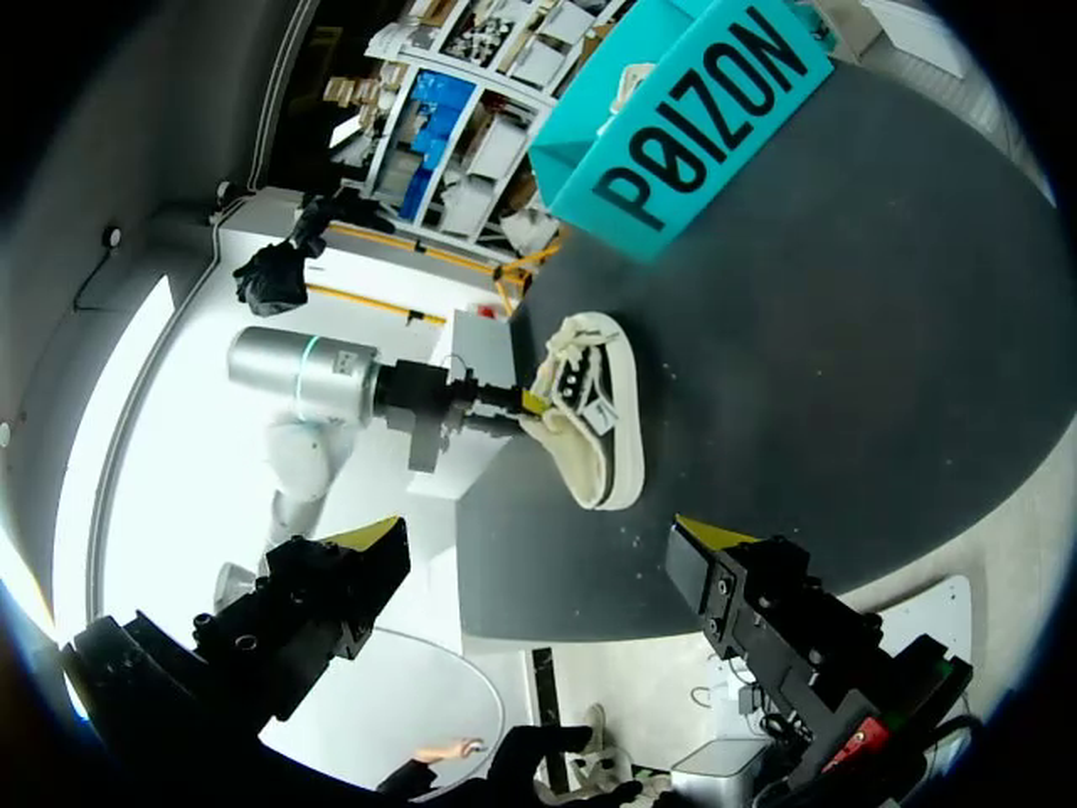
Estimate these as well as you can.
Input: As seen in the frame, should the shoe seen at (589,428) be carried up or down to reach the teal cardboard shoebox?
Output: up
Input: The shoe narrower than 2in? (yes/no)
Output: no
